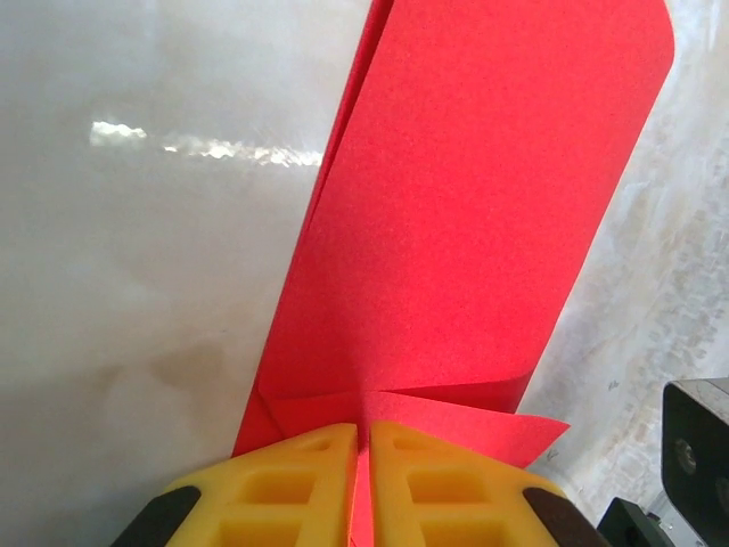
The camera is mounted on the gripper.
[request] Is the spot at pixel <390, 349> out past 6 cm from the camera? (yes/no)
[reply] yes
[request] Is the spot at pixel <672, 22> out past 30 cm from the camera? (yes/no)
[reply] no
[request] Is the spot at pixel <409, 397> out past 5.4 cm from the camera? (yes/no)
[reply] yes
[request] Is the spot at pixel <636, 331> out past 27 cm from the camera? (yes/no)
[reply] no
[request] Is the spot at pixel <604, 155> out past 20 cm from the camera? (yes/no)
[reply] no
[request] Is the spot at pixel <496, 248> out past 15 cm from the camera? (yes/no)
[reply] no
